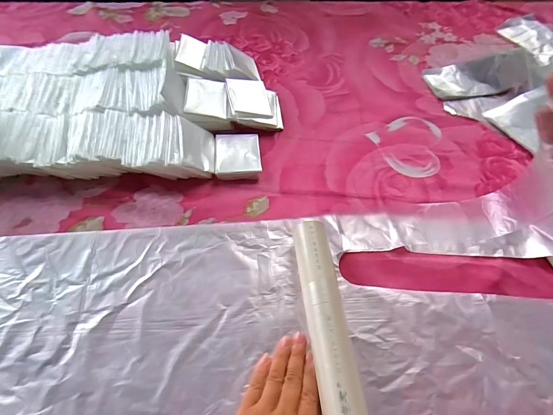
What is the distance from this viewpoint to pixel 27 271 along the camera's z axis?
37.4 cm

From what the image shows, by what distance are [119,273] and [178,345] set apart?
0.110 meters

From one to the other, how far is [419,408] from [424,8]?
0.797 metres

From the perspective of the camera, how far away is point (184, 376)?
32.4cm

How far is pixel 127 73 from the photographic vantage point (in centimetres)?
50.2

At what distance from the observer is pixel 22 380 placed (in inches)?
12.42

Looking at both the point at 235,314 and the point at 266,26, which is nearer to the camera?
the point at 235,314

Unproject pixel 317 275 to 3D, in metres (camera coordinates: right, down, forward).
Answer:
(0.043, 0.072, 0.355)

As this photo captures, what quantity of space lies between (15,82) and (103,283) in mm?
342

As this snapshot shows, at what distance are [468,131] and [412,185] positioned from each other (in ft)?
0.516

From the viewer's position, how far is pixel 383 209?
17.45 inches

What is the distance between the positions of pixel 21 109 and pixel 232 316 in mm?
400

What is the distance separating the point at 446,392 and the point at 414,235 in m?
0.166

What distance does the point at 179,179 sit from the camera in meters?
0.460

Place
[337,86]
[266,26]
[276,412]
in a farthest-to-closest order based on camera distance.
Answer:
[266,26] > [337,86] > [276,412]

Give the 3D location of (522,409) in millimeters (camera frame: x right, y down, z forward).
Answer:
(229, 187, 312)

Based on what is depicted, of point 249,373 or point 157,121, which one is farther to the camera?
point 157,121

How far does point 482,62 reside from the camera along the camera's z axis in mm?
592

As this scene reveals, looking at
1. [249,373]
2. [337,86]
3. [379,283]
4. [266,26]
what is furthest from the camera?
[266,26]

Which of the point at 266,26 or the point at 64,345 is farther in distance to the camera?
the point at 266,26

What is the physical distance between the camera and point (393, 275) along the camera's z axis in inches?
15.55

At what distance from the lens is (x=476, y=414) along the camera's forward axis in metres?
0.314

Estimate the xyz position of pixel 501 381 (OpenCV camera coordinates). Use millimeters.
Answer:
(220, 170, 328)
